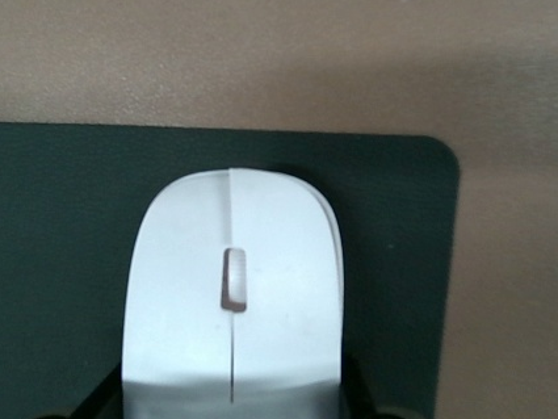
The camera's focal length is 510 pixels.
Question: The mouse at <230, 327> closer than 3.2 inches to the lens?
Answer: No.

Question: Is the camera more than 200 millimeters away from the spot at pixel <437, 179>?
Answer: No.

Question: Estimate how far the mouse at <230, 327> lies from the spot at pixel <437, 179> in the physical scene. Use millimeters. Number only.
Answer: 72

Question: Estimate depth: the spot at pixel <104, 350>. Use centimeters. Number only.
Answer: 16.9

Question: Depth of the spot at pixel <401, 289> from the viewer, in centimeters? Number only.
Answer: 15.5

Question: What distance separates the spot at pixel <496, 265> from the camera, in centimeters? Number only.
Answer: 15.2

